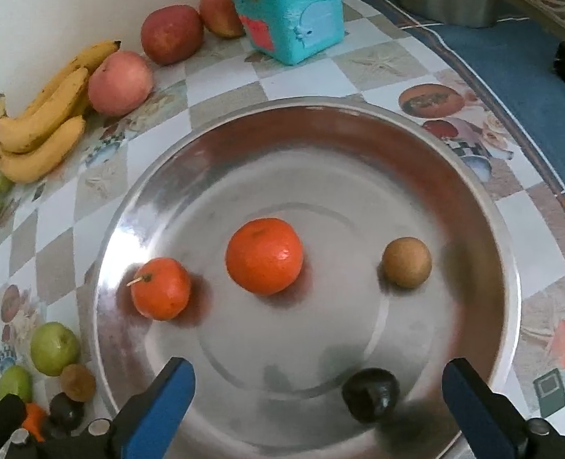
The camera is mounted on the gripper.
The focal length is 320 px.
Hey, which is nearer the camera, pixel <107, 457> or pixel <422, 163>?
It looks like pixel <107, 457> is nearer.

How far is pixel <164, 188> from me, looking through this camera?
It's about 19.6 cm away.

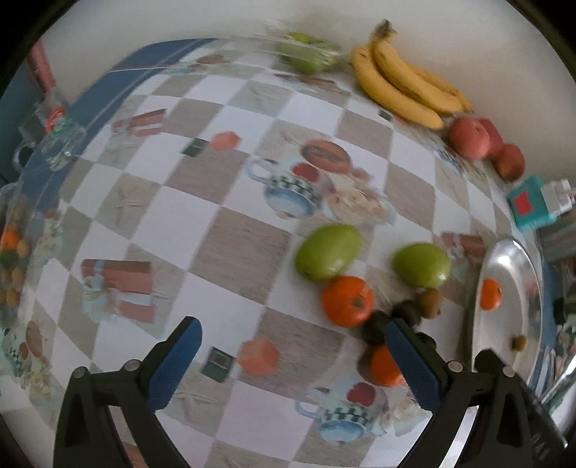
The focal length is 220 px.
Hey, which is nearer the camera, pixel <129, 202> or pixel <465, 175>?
It looks like pixel <129, 202> is nearer.

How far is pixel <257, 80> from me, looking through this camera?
It's about 22.6 cm away.

